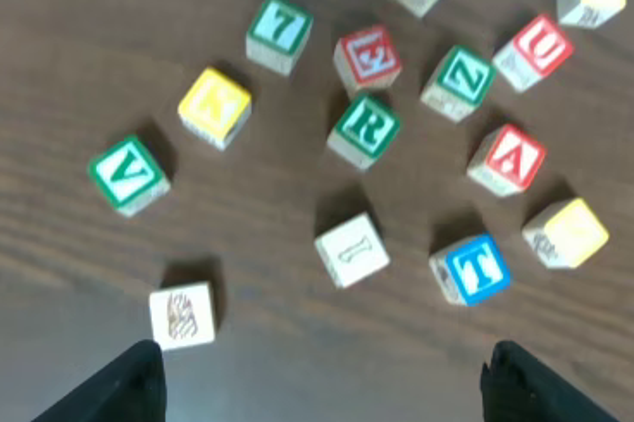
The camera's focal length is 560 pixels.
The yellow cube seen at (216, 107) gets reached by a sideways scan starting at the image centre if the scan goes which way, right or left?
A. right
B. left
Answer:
B. left
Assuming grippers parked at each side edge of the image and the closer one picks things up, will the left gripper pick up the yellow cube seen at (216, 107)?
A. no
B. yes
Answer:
B. yes
